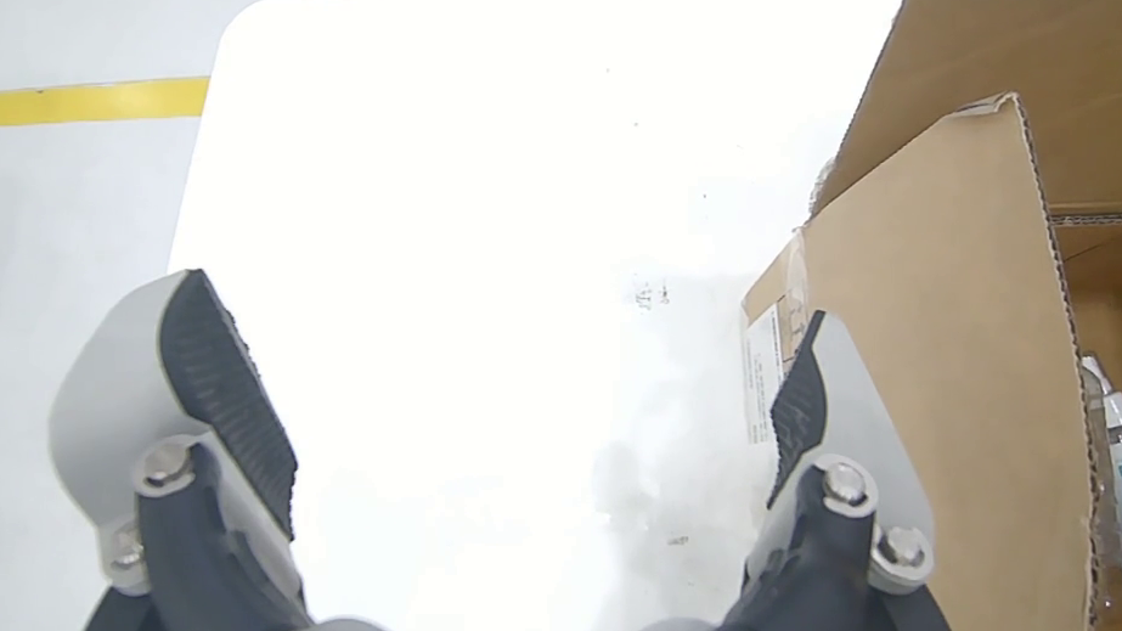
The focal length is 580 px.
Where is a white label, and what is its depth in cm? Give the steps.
Pixel: (761, 365)
Opposite edges: (763, 313), (763, 443)
Apparent size = 443 - 313 = 130 px
Real size ~ 8.9 cm
Depth = focal length * real size / apparent size = 580 * 8.9 / 130 = 39.7 cm
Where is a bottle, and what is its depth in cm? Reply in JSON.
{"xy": [1111, 565], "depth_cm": 31.6}
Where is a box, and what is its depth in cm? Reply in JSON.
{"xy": [1069, 161], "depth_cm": 21.8}
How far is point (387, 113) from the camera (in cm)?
49.7
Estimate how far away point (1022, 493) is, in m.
0.136
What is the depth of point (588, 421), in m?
0.412
